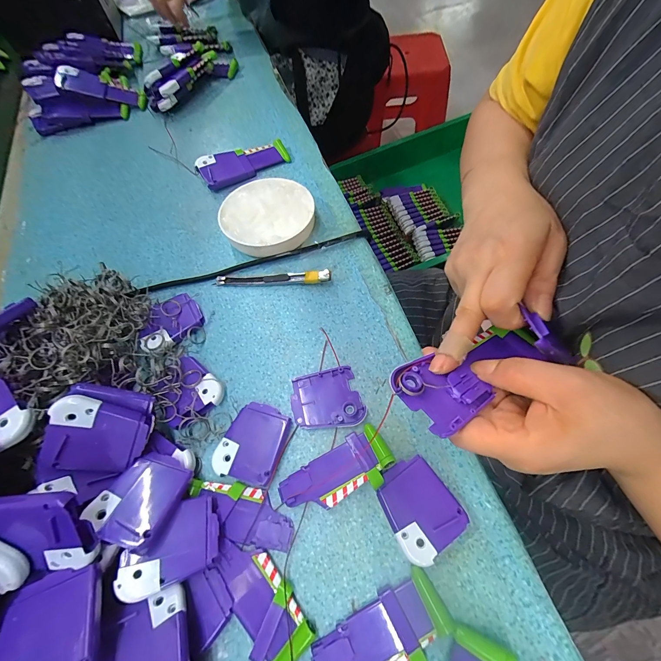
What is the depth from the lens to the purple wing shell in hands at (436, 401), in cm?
21.1
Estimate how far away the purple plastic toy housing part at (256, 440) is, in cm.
26.6
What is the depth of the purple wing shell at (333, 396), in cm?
28.2
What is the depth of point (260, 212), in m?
0.35
